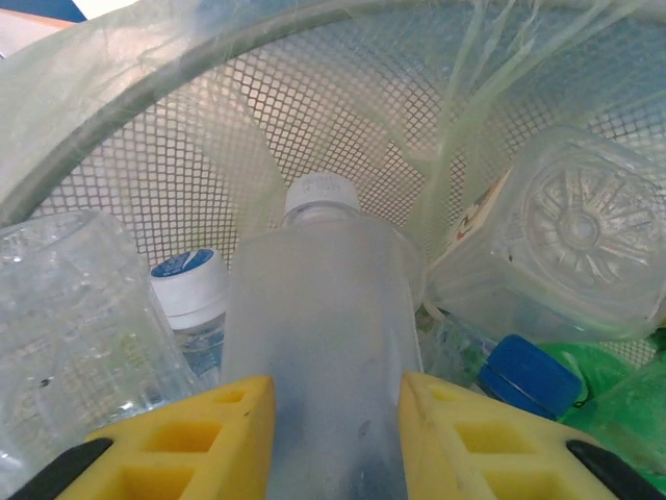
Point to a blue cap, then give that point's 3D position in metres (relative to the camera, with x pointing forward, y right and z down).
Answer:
(533, 375), at (0.131, 0.065, 0.040)

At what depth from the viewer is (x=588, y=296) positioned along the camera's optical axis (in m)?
0.120

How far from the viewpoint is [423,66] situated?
0.132 meters

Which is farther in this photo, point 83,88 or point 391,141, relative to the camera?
point 391,141

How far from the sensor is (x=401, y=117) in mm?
151

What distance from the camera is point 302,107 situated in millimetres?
142

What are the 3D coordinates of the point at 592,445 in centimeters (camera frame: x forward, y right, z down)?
(6.3, 4.1, 3.1)

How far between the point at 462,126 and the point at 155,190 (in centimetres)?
11.2

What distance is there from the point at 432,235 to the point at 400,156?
0.055 meters

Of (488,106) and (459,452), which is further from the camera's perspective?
(488,106)

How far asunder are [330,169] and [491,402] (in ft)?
0.378

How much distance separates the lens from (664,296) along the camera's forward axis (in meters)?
0.116

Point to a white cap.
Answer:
[323,192]

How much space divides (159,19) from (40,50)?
3.2cm

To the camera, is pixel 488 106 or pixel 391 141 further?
pixel 391 141

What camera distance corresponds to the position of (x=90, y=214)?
126 mm

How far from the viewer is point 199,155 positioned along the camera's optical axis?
0.459ft

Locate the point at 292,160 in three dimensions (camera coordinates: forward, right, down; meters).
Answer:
(0.160, -0.015, -0.035)

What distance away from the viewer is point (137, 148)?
127mm
